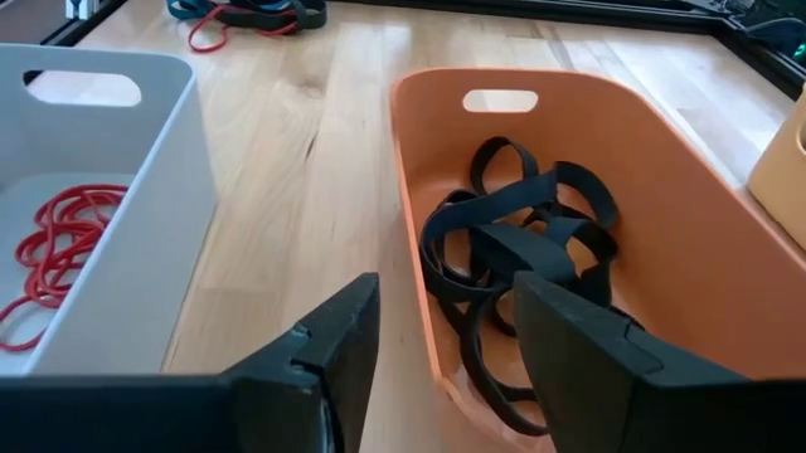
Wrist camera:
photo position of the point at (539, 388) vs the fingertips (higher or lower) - Lower
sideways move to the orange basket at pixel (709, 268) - Right by 130 mm
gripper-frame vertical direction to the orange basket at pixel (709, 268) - Down
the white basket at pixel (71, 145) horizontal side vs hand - Left
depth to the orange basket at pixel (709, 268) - 185 mm
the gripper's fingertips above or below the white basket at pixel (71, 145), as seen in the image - Below
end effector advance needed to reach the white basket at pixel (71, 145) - 147 mm
